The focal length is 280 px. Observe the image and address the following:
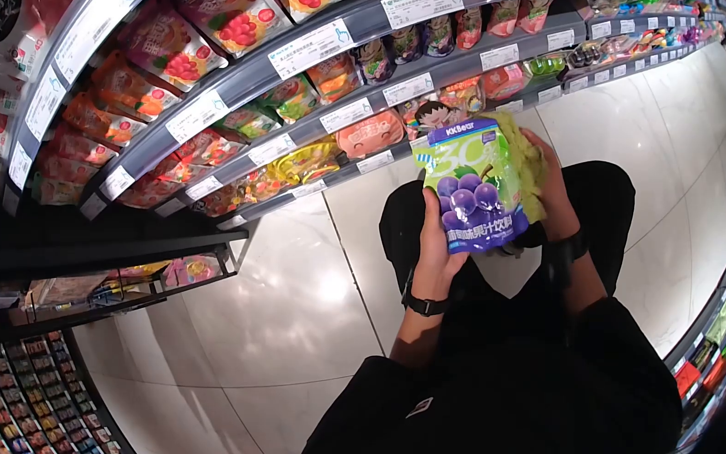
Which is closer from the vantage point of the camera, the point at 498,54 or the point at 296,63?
the point at 296,63

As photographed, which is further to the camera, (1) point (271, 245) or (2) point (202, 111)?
(1) point (271, 245)

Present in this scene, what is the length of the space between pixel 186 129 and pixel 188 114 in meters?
0.023

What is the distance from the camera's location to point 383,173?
0.896 meters

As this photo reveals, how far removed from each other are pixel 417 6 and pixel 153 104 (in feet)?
1.184

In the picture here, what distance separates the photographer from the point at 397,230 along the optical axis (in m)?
0.627

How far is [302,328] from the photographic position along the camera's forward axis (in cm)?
97.0

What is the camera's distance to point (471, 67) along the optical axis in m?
0.461

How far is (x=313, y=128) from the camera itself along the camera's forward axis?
511mm

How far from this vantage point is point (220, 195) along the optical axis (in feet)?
2.347

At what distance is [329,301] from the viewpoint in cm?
95.7

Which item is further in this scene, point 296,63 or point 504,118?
point 504,118

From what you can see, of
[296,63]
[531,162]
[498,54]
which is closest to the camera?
[296,63]

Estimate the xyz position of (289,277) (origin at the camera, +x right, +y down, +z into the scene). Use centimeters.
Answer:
(-26.0, 18.3, 97.3)

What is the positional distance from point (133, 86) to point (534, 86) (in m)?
0.921

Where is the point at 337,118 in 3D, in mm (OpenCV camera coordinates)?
(-46, -206, 505)

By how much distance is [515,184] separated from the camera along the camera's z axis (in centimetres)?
33.7

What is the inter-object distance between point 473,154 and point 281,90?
309 mm

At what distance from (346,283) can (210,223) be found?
492 millimetres

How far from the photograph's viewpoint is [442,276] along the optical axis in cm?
39.0

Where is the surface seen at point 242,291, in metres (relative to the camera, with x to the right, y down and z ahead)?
(-0.463, 0.260, 1.008)

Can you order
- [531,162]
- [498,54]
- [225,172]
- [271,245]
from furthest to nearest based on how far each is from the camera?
[271,245]
[225,172]
[498,54]
[531,162]

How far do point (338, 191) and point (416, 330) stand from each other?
0.604 m
